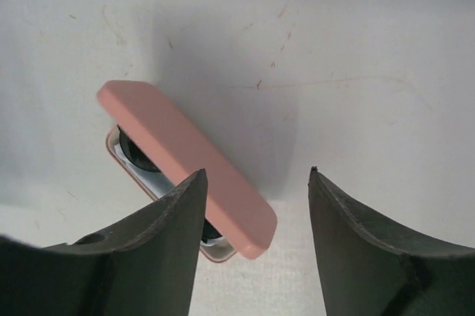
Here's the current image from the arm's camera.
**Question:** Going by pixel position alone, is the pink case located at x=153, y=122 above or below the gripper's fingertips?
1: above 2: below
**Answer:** 1

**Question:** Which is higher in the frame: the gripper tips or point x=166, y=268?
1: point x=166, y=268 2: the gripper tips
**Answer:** 2

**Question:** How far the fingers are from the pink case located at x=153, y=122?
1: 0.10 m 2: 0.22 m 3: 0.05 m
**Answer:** 1

